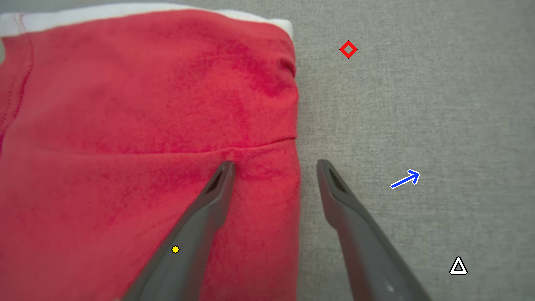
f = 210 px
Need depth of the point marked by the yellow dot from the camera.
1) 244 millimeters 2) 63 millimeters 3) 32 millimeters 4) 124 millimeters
2)
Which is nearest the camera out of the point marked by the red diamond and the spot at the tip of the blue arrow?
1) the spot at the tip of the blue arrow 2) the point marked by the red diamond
1)
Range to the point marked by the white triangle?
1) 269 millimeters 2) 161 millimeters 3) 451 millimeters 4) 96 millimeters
4)
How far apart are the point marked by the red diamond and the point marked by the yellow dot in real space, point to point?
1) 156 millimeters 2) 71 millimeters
1)
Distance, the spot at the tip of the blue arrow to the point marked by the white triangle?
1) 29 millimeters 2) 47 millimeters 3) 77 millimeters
2)
